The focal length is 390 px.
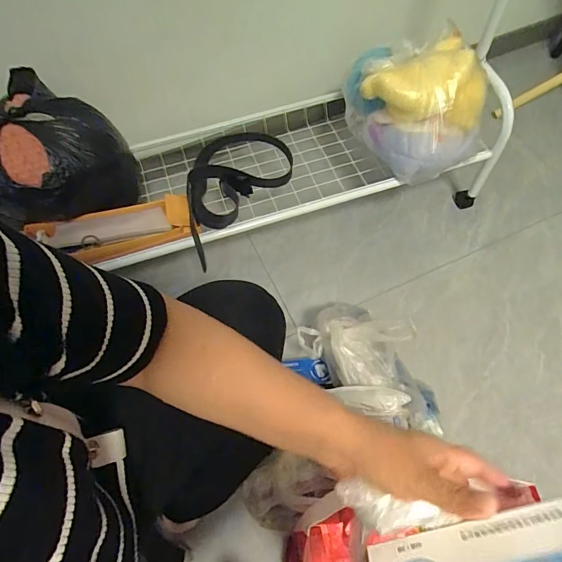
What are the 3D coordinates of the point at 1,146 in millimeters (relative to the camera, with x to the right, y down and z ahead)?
(-443, -213, 626)

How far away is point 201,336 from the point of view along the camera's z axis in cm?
36.2

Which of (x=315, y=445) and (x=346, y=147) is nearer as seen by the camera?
(x=315, y=445)

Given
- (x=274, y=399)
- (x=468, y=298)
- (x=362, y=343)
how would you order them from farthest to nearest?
(x=468, y=298) > (x=362, y=343) > (x=274, y=399)

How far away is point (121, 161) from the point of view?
2.528 feet

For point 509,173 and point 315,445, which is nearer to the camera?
point 315,445

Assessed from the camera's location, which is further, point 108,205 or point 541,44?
point 541,44

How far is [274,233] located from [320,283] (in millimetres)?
175

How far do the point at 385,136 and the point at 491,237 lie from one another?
398 mm

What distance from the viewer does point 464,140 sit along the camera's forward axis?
74.8 cm

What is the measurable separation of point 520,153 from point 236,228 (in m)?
0.84

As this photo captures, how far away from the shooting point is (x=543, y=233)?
0.94 metres

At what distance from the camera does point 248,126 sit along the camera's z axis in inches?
40.35

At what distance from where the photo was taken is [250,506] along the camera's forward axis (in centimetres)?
62.7

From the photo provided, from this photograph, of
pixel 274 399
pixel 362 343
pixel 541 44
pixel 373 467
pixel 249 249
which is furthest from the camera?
pixel 541 44

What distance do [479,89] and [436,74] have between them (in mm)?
78

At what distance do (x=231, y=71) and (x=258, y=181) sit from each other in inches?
8.37

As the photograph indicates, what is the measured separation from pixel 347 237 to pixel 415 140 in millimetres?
299

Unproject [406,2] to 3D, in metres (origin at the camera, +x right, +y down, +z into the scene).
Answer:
(0.281, -0.622, 0.883)

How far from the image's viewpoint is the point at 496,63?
134.2cm

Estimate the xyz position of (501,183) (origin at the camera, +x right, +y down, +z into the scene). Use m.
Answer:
(0.582, -0.256, 1.039)

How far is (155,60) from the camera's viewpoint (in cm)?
68.9

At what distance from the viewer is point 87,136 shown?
68.2 cm
